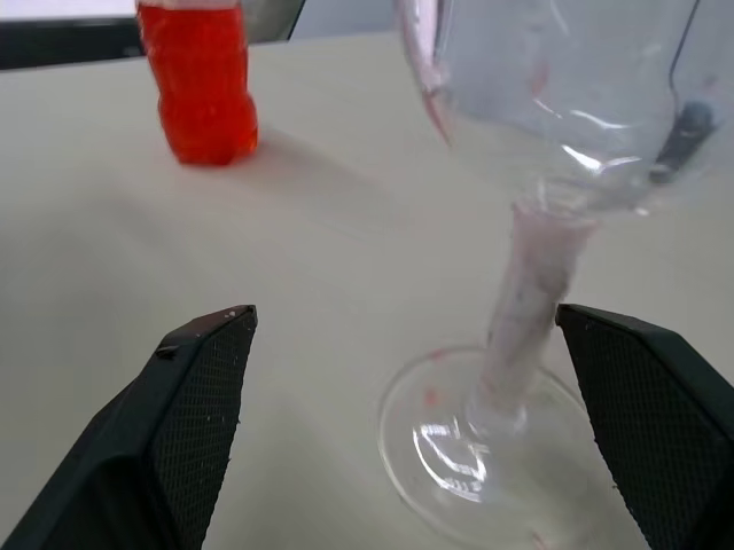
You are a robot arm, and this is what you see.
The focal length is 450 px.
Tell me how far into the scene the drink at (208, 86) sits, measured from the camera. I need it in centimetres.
27

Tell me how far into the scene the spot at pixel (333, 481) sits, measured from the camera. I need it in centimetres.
13

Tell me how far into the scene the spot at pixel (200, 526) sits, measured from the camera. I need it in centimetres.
7

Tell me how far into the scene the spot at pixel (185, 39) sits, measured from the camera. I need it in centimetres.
25

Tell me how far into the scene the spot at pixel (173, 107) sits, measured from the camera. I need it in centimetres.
27

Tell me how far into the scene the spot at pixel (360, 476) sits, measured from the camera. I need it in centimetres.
13

